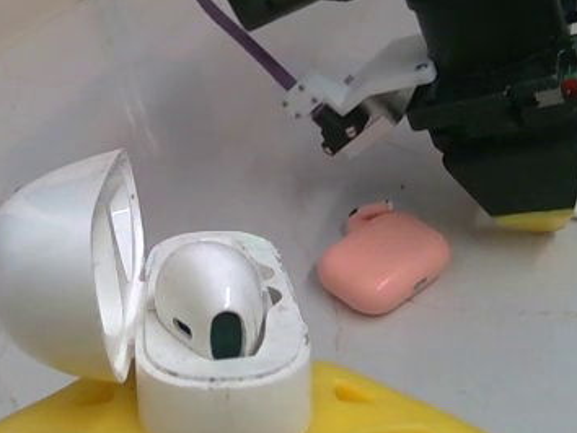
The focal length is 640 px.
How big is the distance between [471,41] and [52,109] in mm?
387

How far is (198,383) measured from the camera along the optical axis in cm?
6.6

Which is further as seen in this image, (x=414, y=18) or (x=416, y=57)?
(x=414, y=18)

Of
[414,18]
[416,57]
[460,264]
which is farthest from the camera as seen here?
[414,18]

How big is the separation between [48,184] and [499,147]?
0.801 ft

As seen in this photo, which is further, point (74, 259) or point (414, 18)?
point (414, 18)

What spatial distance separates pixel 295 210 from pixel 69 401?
0.998ft

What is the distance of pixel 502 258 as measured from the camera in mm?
326

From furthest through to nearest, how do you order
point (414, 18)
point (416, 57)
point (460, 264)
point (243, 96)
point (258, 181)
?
point (414, 18), point (243, 96), point (258, 181), point (460, 264), point (416, 57)

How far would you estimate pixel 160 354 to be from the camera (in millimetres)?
69

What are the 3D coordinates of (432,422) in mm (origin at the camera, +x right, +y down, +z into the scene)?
(16, 23, 75)

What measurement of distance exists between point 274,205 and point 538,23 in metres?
0.18

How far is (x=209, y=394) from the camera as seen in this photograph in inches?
2.57

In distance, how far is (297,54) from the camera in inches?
21.77

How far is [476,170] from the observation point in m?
0.29

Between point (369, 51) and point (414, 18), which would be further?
point (414, 18)

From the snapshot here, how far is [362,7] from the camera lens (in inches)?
24.30

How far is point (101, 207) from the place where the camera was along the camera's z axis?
7.5 centimetres

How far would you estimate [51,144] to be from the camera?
48.5 cm

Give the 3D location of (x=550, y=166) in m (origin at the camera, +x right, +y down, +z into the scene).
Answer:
(0.110, -0.022, 0.281)

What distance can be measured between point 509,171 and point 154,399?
0.25 metres

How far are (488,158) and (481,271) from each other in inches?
2.42

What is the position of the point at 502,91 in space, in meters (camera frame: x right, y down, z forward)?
(0.083, -0.049, 0.256)
